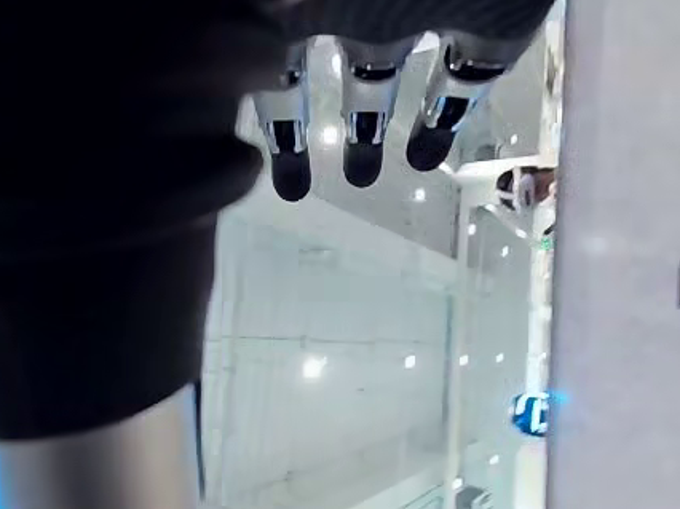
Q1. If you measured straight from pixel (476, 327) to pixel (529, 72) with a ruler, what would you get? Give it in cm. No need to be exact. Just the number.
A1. 32

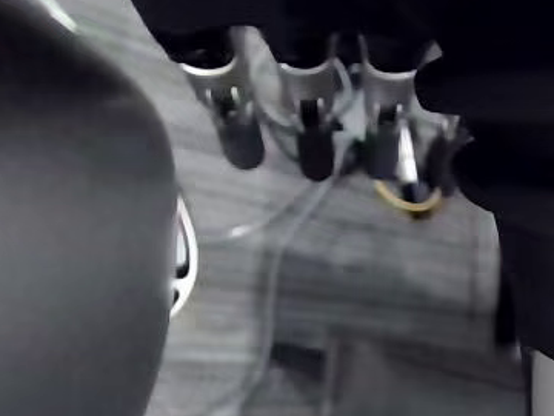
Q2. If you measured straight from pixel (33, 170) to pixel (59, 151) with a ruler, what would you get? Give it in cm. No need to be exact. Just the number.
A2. 1

